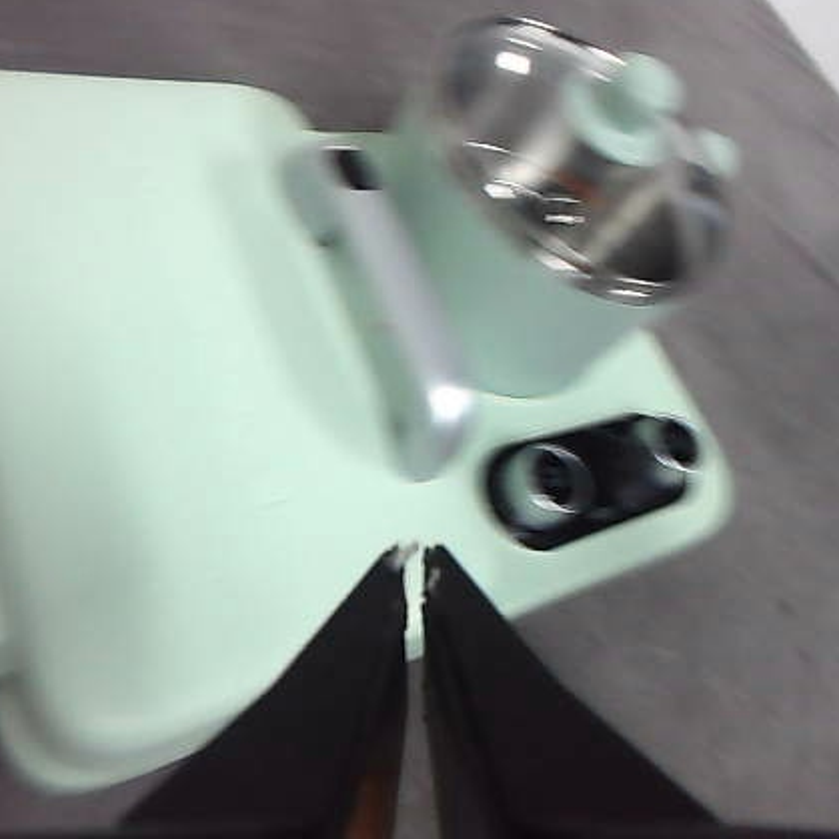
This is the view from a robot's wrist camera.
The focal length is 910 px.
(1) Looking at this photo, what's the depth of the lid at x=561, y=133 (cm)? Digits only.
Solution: 38.8
